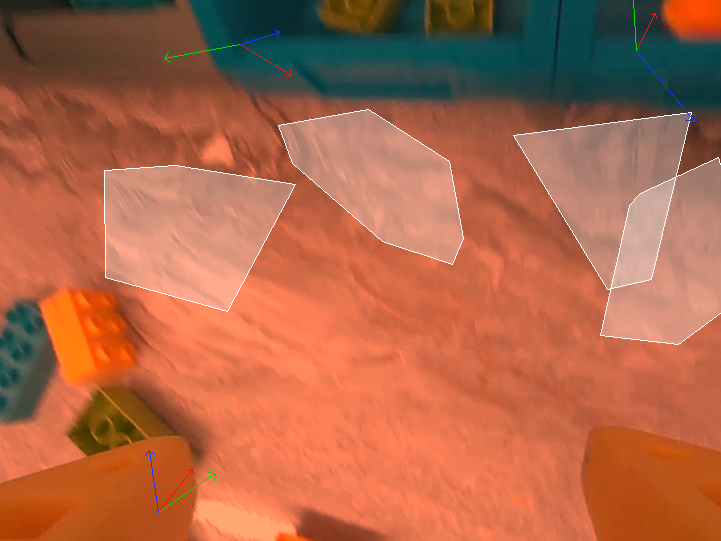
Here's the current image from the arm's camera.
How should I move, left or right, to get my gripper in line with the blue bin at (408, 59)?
That's right.
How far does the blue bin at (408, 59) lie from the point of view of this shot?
About 9.1 in.
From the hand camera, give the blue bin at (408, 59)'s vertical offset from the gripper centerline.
Go 1.8 in up.
